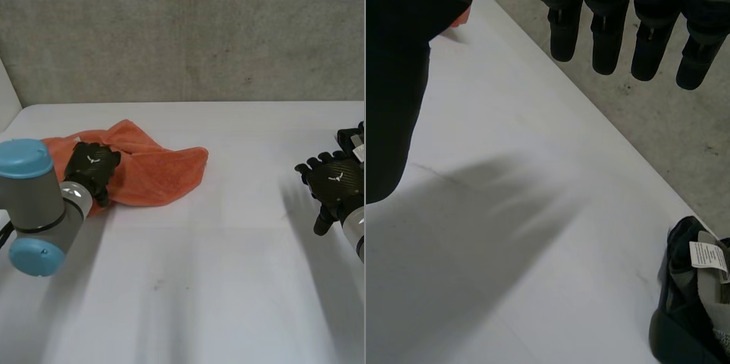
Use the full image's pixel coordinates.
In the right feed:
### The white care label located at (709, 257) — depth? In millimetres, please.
280 millimetres or so.

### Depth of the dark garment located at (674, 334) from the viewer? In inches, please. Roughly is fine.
9 inches.

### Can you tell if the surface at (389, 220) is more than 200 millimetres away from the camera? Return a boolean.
false

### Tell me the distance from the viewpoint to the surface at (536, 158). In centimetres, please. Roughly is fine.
Somewhere near 31 centimetres.

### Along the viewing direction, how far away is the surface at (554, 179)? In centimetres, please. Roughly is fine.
Its depth is about 31 centimetres.

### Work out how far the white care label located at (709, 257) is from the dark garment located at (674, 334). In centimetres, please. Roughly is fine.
About 9 centimetres.

